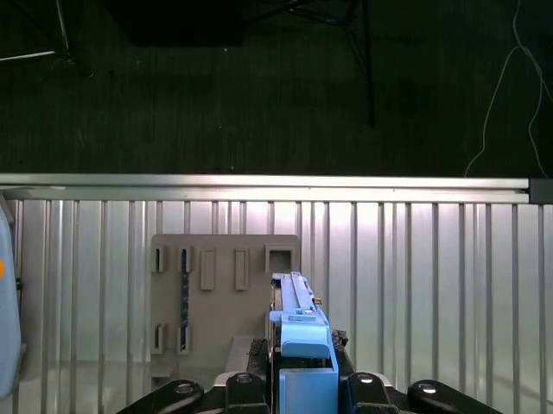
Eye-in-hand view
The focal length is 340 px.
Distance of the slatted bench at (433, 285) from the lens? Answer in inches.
Around 19.3 inches.
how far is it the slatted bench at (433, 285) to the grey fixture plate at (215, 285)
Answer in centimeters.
I get 31.1 centimeters.
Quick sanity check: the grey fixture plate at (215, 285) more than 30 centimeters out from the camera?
yes
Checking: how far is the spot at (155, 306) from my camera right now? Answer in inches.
Roughly 18.7 inches from the viewpoint.
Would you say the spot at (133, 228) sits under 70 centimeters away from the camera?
yes
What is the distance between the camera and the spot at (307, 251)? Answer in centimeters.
Roughly 48.9 centimeters from the viewpoint.
